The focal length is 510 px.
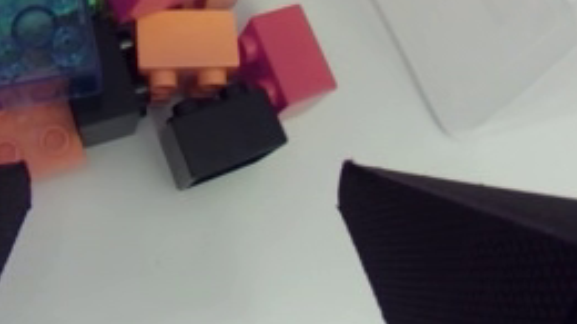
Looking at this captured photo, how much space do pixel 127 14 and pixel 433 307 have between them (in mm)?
109

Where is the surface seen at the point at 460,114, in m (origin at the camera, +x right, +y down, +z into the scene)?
(0.069, -0.016, 0.195)

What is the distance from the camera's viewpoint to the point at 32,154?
13.9cm

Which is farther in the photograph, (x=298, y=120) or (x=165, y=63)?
(x=298, y=120)

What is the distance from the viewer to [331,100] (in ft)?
0.646

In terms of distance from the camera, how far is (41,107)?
13.9cm

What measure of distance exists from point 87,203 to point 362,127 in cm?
10.7

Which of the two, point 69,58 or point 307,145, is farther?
point 307,145

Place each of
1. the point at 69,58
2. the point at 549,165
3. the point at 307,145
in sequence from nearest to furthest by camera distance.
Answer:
the point at 69,58
the point at 307,145
the point at 549,165

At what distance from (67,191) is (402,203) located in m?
0.118

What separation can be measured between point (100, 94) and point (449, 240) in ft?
0.345

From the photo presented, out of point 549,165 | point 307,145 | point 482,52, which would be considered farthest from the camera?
point 549,165

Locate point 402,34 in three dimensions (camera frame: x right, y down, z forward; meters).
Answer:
(0.049, -0.051, 0.204)

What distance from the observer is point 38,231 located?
6.02 inches

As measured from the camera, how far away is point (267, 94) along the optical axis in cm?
15.4

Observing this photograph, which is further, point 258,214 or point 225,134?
point 258,214

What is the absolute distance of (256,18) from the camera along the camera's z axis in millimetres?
157

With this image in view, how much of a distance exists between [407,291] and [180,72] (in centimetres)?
9.8

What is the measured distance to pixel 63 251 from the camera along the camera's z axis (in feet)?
0.507

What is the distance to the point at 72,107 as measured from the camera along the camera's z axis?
0.451 feet

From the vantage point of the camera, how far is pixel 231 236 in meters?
0.175

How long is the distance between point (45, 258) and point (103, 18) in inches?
3.22

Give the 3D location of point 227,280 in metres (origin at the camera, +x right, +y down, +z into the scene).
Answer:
(-0.020, 0.042, 0.172)
